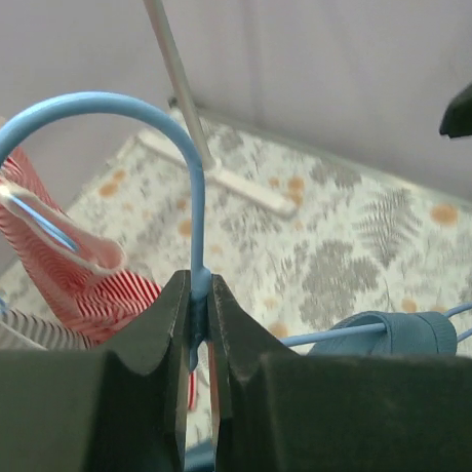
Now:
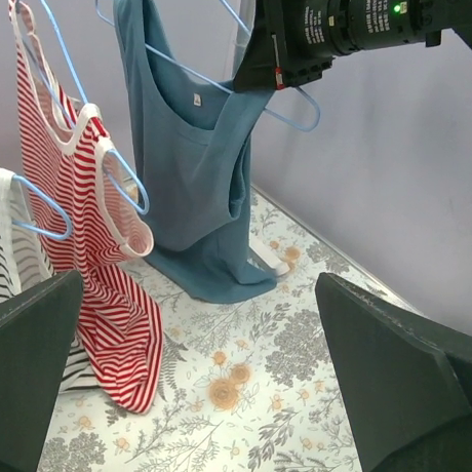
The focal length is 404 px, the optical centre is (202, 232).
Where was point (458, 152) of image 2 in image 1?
[443, 5]
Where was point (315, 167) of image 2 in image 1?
[290, 81]
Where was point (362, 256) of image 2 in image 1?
[372, 157]
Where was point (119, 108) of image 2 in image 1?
hidden
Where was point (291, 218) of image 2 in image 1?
[286, 144]
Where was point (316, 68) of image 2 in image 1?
moved
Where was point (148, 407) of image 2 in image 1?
[193, 400]
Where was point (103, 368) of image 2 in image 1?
hidden
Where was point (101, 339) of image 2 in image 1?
hidden
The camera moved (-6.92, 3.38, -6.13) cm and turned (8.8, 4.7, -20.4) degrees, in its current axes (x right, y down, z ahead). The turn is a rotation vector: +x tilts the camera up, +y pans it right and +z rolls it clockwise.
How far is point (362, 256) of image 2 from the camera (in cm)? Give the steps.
Match in image 1: (372, 157)
Lens distortion: small
With the camera's turn undone = (372, 157) rotated by (-8.8, -4.7, 20.4) degrees = (338, 276)
Parallax in x = 338 - 362 = -24 px
Pixels from centre = 338 - 202 = 136 px
Depth = (focal length * move right - pixels from centre * move ahead) / parallax = (404 * (-6.92) - 136 * (-6.13)) / (-24) = (-2795.68 - (-833.68)) / (-24) = -1962 / (-24) = 81.8 cm
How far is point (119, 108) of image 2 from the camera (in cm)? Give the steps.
Match in image 1: hidden, so can't triangulate
Depth by eye ~ 78.7 cm
